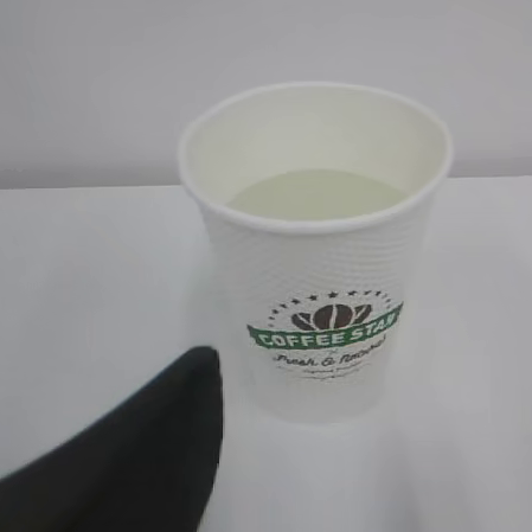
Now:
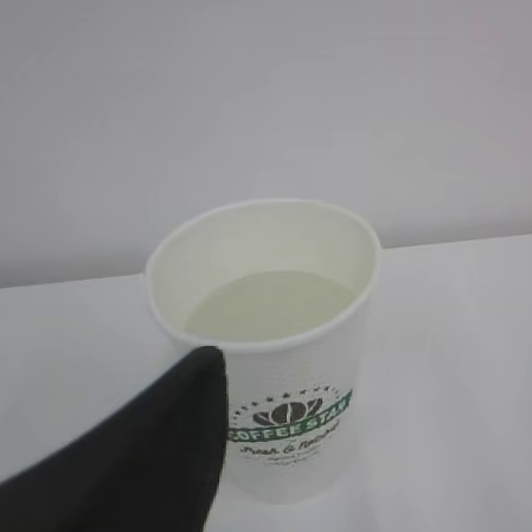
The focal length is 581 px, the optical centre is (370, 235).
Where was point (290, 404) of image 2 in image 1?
[336, 307]
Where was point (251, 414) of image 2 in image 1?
[291, 314]
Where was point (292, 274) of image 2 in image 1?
[342, 174]
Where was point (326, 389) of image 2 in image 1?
[377, 294]
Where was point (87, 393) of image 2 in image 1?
[113, 296]
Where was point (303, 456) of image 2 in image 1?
[343, 372]
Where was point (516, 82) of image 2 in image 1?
out of view
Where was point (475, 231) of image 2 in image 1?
out of view
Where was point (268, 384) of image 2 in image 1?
[312, 278]
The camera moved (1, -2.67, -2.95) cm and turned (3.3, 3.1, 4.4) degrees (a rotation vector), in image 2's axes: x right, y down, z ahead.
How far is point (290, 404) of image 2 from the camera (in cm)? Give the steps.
In image 1: (336, 307)
Lens distortion: small
Without the rotation = (336, 307) rotated by (-3.3, -3.1, -4.4) degrees = (311, 345)
Disparity in y = 345 - 404 = -59 px
Pixels from centre = 345 - 235 = 110 px
Depth = (focal length · move down - pixels from centre · move ahead) / disparity = (581 · (-2.67) - 110 · (-2.95)) / (-59) = (-1551.27 - (-324.5)) / (-59) = -1226.77 / (-59) = 20.8 cm
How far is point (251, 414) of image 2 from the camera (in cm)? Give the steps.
In image 1: (291, 314)
Lens distortion: small
Without the rotation = (291, 314) rotated by (-3.3, -3.1, -4.4) degrees = (266, 356)
Disparity in y = 356 - 414 = -58 px
Pixels from centre = 356 - 235 = 121 px
Depth = (focal length · move down - pixels from centre · move ahead) / disparity = (581 · (-2.67) - 121 · (-2.95)) / (-58) = (-1551.27 - (-356.95)) / (-58) = -1194.32 / (-58) = 20.6 cm
